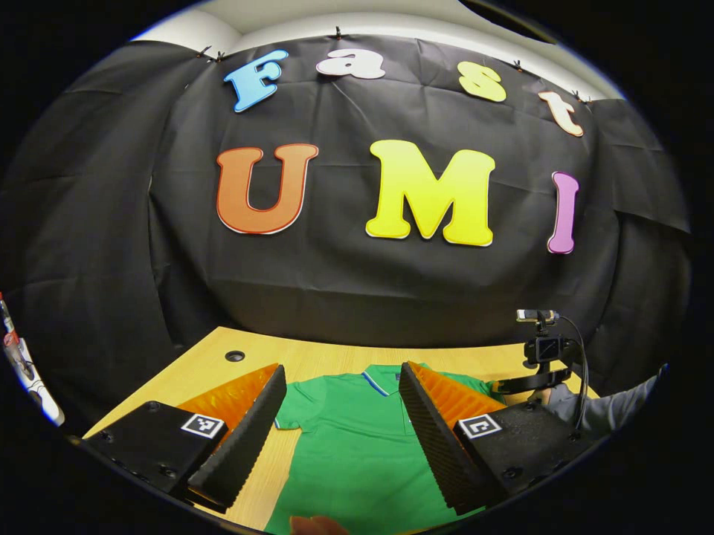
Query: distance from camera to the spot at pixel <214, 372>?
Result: 16in
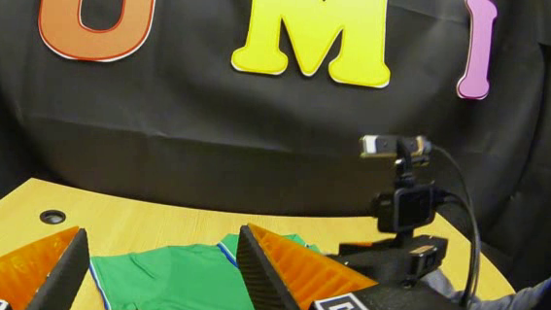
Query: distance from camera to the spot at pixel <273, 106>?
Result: 24in
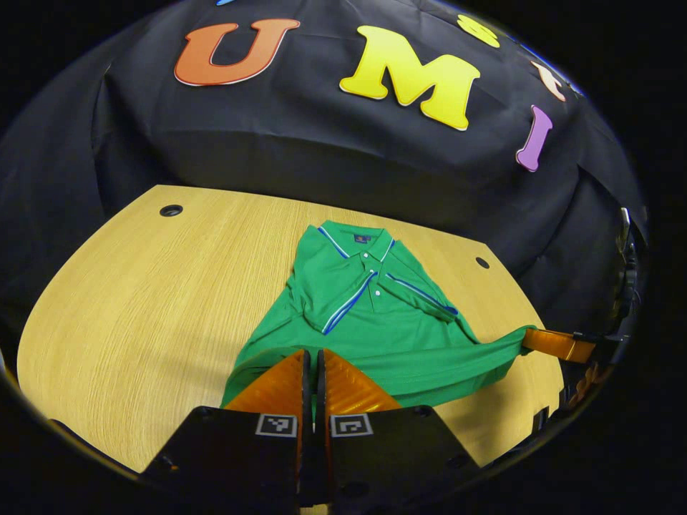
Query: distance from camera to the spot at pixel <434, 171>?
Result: 20in
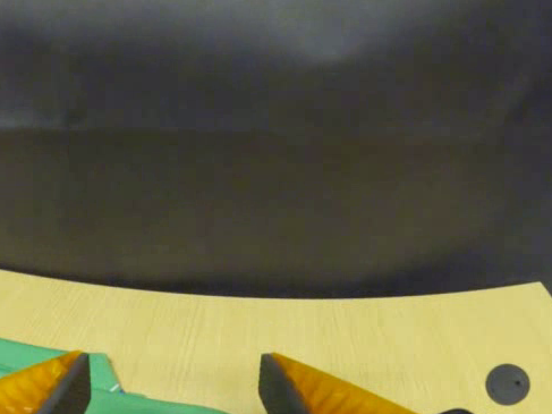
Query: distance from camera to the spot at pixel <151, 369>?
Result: 10in
